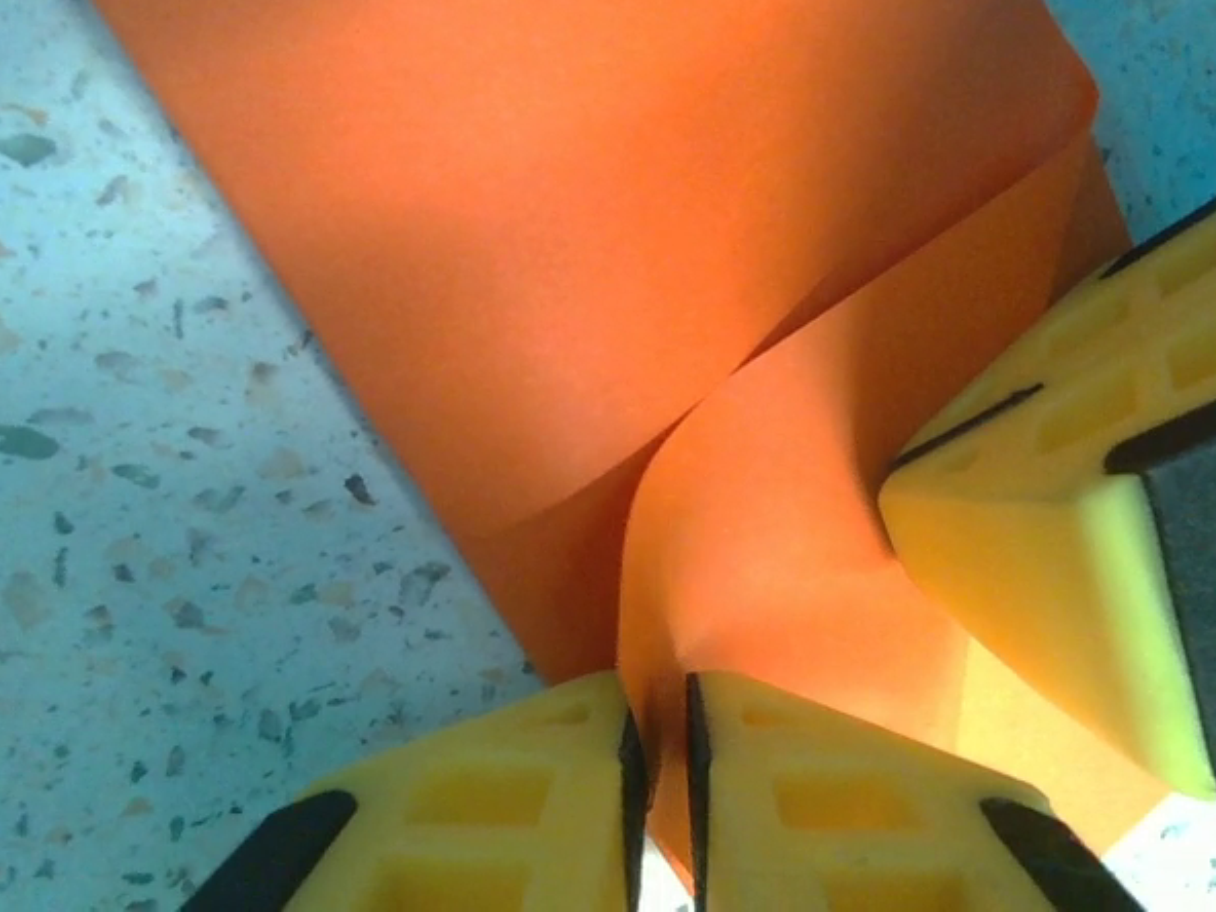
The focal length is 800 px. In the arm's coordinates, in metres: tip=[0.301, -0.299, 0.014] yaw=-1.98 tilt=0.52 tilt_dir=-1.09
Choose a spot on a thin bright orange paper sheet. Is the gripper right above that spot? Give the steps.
Thin bright orange paper sheet: at (553, 171)
Where the gripper would land: (665, 711)
Offset right in the picture ≈ -0.012 m
Offset up in the picture ≈ 0.061 m
Picture right, in the arm's axes = (cos(yaw), sin(yaw)) = (cos(-1.98), sin(-1.98)) = (-0.398, -0.917)
Picture up, in the arm's axes = (-sin(yaw), cos(yaw)) = (0.917, -0.398)
Move = offset right × picture right + offset up × picture up = -0.012 × (-0.398, -0.917) + 0.061 × (0.917, -0.398) = (0.061, -0.013) m
Goal = tip + move = (0.301, -0.299) + (0.061, -0.013) = (0.362, -0.312) m
Length of the move = √(0.061² + (-0.013)²) = 0.062 m
Lined up (within 0.02 m)? 0.062 ≥ 0.02, so no
